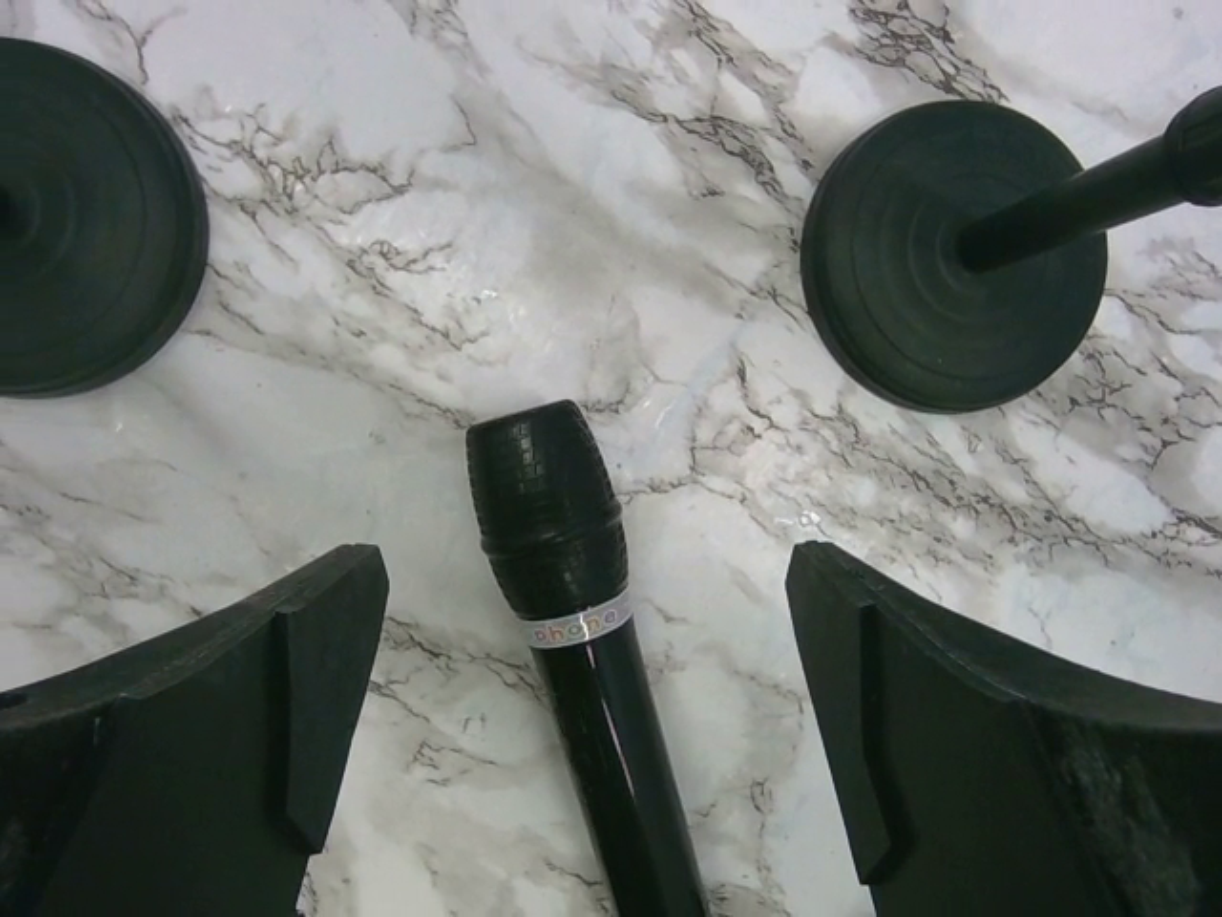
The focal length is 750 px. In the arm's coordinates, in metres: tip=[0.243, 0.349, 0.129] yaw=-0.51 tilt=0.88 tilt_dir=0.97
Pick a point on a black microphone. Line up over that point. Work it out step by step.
Black microphone: at (541, 486)
Spot straight below the gripper: (570, 532)
Offset right in the image: about -0.008 m
Offset up in the image: about 0.014 m
Image right, in the arm's axes = (cos(yaw), sin(yaw)) = (cos(-0.51), sin(-0.51)) = (0.873, -0.488)
Image up, in the arm's axes = (-sin(yaw), cos(yaw)) = (0.488, 0.873)
Move = offset right * image right + offset up * image up = -0.008 * (0.873, -0.488) + 0.014 * (0.488, 0.873) = (0.000, 0.016) m
Goal = tip + move = (0.243, 0.349) + (0.000, 0.016) = (0.243, 0.365) m
Length of the move = sqrt(0.000^2 + 0.016^2) = 0.016 m
Lined up before the move (within 0.02 m)? 0.016 < 0.02, so yes
